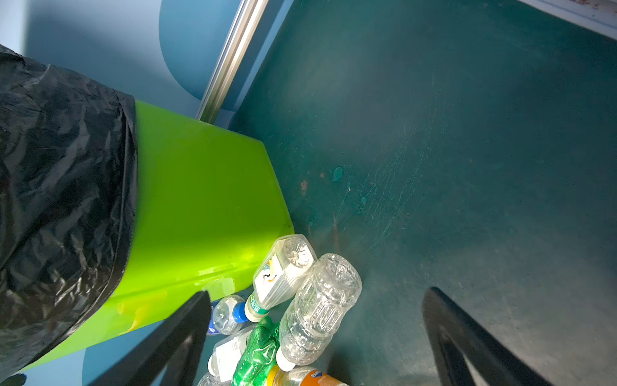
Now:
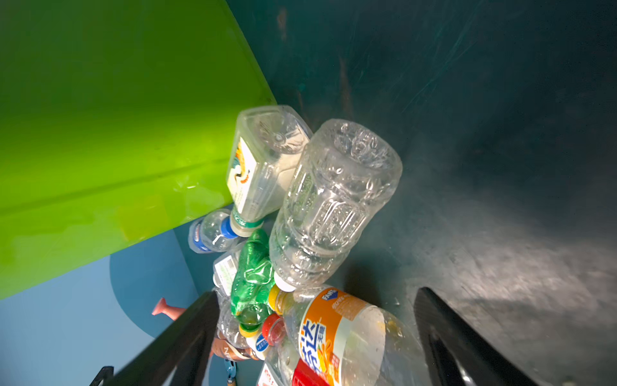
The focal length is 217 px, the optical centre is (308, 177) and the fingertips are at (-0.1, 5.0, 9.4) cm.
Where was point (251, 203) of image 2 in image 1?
[272, 296]
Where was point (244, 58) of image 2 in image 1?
[278, 198]
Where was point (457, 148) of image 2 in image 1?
[388, 280]
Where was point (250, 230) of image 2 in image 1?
[260, 316]
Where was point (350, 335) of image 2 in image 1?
out of view
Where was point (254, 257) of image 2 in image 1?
[262, 339]
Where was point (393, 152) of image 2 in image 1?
[357, 276]
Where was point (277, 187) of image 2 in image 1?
[290, 288]
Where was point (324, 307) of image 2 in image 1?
[312, 382]
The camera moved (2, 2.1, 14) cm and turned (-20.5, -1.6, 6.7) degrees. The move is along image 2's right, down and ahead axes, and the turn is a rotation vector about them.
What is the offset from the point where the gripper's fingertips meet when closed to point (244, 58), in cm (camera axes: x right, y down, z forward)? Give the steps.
Match in image 1: (278, 198)
Lens distortion: small, but non-square pixels can throw off triangulation
Depth: about 22.3 cm
Right of the camera: about -6.6 cm
Down from the camera: about -11.4 cm
Offset = (right, down, depth) - fingertips = (-6.6, -11.4, 22.3) - (-0.1, 5.0, 9.4) = (-6.5, -16.4, 12.9) cm
Would closing now pinch that exact spot? no
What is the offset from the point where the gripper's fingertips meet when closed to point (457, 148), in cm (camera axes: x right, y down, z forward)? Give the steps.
Match in image 1: (388, 280)
Lens distortion: small
With the camera's turn undone = (388, 280) rotated by (20.5, 1.6, -6.7) degrees = (394, 187)
Parallax in x = 394 - 457 = -63 px
Pixels from centre = 394 - 308 = 86 px
Depth = (focal length * move right - pixels from centre * move ahead) / parallax = (217 * 2 - 86 * 14) / (-63) = (434 - 1204) / (-63) = -770 / (-63) = 12.2 cm
Right of the camera = (x - centre x) * depth / focal length = (457 - 308) * 12.2 / 217 = 8.4 cm
Down from the camera = (y - centre y) * depth / focal length = (148 - 177) * 12.2 / 217 = -1.6 cm
Offset = (right, down, depth) - fingertips = (8.4, -1.6, 12.2) - (-0.1, 5.0, 9.4) = (8.5, -6.6, 2.8) cm
Would closing now pinch that exact spot? no
